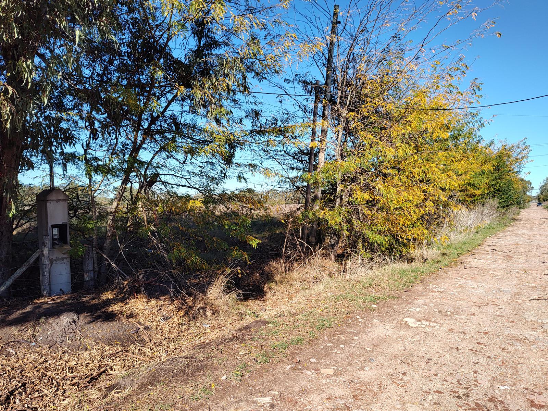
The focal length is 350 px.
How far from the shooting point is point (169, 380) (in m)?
3.86

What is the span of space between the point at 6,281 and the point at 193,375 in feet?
13.3

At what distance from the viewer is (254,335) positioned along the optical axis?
4980 millimetres

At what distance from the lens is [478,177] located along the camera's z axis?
16.3m

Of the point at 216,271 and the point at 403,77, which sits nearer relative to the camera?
the point at 216,271

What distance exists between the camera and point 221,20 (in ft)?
22.5

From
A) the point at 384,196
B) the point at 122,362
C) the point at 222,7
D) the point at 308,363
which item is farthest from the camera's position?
the point at 384,196

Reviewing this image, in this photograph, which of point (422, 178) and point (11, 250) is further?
point (422, 178)

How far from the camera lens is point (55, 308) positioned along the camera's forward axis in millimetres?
5543

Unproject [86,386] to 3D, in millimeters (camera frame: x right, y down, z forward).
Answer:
(-2184, 2112, 4082)

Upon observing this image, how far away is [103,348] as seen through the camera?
4949 millimetres

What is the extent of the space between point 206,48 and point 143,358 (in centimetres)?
602

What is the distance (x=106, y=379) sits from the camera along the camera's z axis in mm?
4266

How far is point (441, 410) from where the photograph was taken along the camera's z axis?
121 inches

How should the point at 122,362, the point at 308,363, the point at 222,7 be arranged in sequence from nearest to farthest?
1. the point at 308,363
2. the point at 122,362
3. the point at 222,7

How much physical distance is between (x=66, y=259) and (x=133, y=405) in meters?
3.84

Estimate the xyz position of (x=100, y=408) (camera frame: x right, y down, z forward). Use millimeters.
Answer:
(-1730, 2023, 3482)

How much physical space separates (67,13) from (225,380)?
17.5 ft

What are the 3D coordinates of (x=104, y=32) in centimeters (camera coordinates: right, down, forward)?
(-278, -284, 573)

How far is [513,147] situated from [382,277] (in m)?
27.8

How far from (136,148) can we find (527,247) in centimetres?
1273

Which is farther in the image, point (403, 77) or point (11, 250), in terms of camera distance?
point (403, 77)

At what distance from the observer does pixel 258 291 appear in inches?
329
